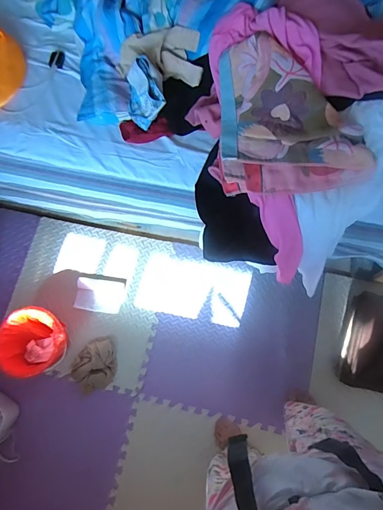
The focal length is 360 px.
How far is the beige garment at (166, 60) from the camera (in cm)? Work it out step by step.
Edges: (118, 68), (202, 68)
True size ≈ 23.4 cm
Size in the image = 202 - 118 = 84 px
Distance from the camera = focal length × true size / size in the image = 360 × 23.4 / 84 = 100.3 cm
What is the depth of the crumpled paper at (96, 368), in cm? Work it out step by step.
Edges: (93, 339), (93, 391)
True size ≈ 18.9 cm
Size in the image = 391 - 339 = 52 px
Distance from the camera = focal length × true size / size in the image = 360 × 18.9 / 52 = 130.8 cm
